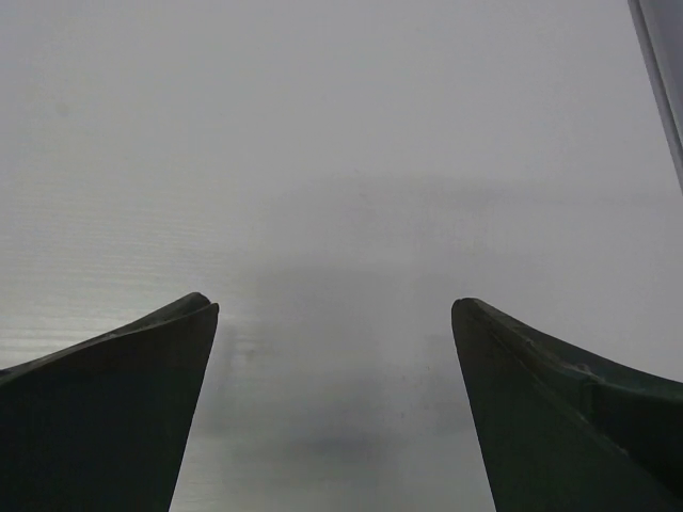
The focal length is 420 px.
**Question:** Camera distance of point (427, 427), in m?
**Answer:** Roughly 0.193 metres.

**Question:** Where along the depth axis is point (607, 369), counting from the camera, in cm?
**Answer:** Maybe 8.0 centimetres.

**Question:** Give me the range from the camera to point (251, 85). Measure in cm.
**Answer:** Close to 23.1 centimetres.

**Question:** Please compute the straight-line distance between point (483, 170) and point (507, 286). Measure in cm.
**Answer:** My estimate is 6.9 centimetres.

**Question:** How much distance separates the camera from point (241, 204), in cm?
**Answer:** It's roughly 20.9 centimetres from the lens.

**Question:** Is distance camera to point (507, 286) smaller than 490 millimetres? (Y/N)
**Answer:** Y.

